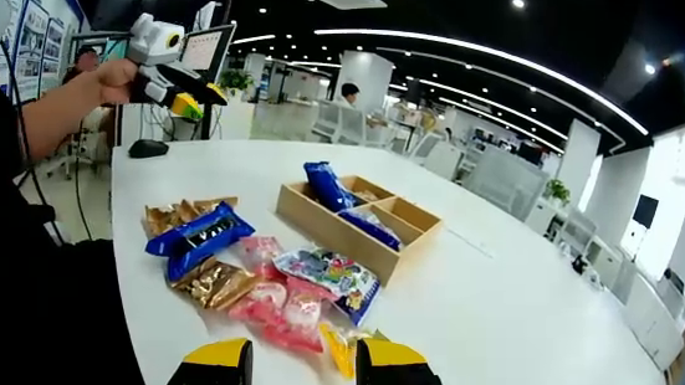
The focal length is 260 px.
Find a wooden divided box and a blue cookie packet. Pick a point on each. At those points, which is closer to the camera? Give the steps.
Wooden divided box: at (300, 208), depth ≈ 36.8 cm
Blue cookie packet: at (195, 241), depth ≈ 23.7 cm
Compare the depths: 23.7 < 36.8
Answer: blue cookie packet
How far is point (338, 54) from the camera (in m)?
4.761
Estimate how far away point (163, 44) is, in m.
0.269
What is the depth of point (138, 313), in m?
0.183
